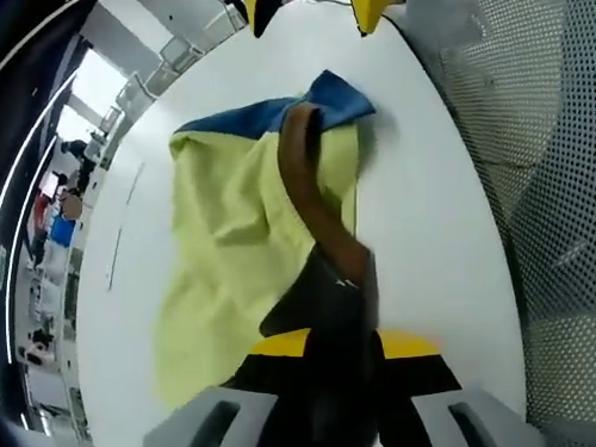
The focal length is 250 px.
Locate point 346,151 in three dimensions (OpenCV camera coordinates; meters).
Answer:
(0.031, -0.047, 0.158)

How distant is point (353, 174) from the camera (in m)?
0.162

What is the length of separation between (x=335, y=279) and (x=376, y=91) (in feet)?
0.530

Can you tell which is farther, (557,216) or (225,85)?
(225,85)

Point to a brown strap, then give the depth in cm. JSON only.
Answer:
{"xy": [306, 181], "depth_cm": 15.8}

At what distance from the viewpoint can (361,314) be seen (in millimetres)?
124

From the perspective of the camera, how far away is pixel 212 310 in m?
0.166

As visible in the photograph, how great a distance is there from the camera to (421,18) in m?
0.186

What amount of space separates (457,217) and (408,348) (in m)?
0.079

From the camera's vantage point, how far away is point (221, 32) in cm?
376.4

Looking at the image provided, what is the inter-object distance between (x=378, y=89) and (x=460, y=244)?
149 millimetres

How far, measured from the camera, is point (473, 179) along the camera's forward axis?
4.77 inches

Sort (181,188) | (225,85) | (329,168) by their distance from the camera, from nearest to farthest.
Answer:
(329,168) < (181,188) < (225,85)

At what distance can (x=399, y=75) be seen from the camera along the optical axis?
7.17 inches

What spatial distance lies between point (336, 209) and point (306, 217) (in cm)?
2.0

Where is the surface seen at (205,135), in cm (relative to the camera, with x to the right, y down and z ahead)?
(-8.2, -7.4, 19.9)

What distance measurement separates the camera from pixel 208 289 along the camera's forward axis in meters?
0.188
